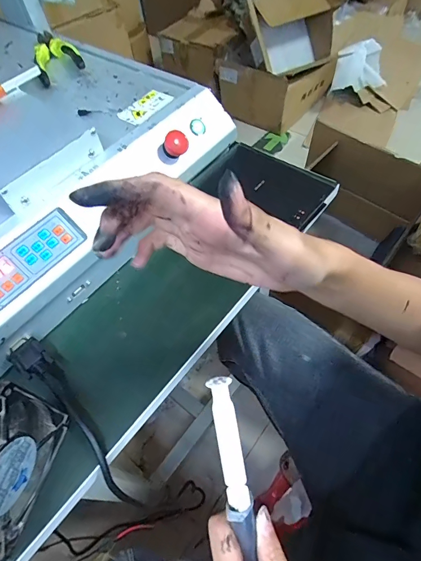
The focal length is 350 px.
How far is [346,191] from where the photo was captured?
0.955m

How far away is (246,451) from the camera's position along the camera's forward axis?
39.52 inches

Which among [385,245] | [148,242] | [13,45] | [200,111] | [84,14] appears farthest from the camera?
[84,14]

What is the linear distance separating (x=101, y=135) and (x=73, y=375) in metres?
0.275

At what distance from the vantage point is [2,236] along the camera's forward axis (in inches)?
13.47

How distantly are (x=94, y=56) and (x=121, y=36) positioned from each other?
1.125 metres

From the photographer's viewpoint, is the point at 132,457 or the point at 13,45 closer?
the point at 13,45

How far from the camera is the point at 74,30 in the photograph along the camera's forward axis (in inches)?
55.84

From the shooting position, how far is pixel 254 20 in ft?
4.768

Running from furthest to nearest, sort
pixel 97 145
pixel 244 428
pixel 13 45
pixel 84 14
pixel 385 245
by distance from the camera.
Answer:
pixel 84 14
pixel 244 428
pixel 385 245
pixel 13 45
pixel 97 145

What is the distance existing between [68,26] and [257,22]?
768 millimetres

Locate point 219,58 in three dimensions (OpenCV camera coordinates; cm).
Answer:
(4.3, -107.6, 169.5)

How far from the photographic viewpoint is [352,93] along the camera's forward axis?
1.742 metres

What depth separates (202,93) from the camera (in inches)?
17.82

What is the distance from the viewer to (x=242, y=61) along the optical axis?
1.890m

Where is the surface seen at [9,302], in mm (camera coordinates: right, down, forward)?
(-191, 21, 332)

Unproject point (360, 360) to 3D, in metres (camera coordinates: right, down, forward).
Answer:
(0.220, 0.117, 0.511)

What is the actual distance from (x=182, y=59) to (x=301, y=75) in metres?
0.687

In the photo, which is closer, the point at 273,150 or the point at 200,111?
the point at 200,111

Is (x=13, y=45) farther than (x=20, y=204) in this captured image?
Yes

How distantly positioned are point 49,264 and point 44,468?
0.193 m

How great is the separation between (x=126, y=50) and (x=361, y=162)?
3.831 feet

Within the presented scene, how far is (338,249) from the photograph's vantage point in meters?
0.243
